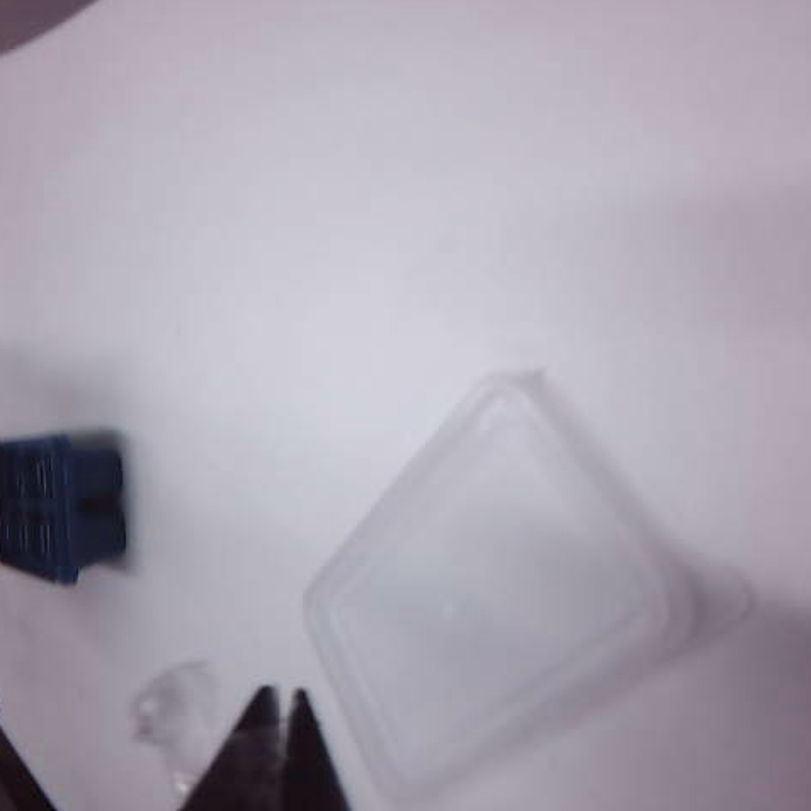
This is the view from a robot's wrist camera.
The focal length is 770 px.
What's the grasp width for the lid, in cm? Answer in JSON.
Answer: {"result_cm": 7.3}
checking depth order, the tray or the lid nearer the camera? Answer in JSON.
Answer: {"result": "lid"}
